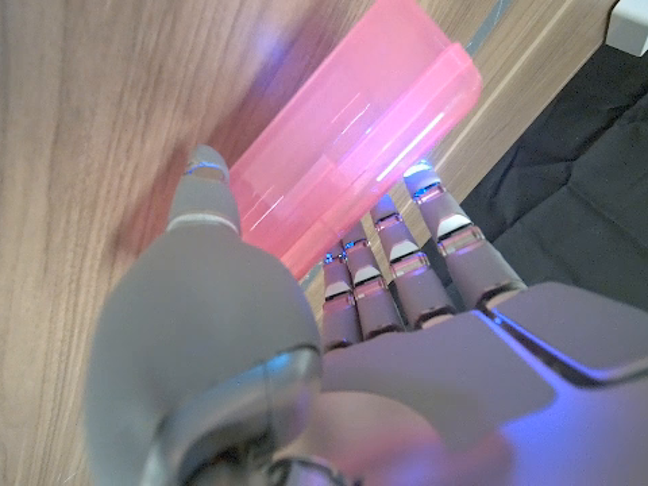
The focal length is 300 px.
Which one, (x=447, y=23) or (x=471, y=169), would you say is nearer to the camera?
(x=447, y=23)

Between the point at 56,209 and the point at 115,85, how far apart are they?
68 mm

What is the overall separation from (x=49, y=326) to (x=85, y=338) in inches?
1.18

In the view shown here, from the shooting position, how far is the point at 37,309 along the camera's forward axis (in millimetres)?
176

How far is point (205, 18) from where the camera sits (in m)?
0.137

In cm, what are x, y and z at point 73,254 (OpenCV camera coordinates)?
(-14.8, 0.6, 16.8)

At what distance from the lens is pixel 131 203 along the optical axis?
0.170m

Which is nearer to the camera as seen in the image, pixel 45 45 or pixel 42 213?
pixel 45 45

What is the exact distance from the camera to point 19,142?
0.122 meters

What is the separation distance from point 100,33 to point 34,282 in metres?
0.135

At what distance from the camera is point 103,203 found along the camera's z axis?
16.0cm

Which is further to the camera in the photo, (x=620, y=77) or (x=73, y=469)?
(x=620, y=77)

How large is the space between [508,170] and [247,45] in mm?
543

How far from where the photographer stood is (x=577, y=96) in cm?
50.3

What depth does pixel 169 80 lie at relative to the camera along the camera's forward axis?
0.143m

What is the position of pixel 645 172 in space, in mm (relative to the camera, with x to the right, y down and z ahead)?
(463, -93, 466)

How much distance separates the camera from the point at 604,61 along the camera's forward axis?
0.485m

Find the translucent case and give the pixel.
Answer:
(353, 135)
